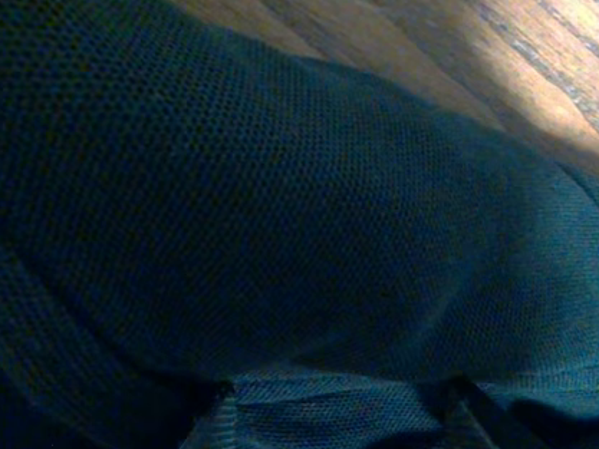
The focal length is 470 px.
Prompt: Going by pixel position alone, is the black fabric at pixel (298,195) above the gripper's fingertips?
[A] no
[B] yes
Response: B

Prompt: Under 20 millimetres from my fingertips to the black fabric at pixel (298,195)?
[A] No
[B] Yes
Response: A

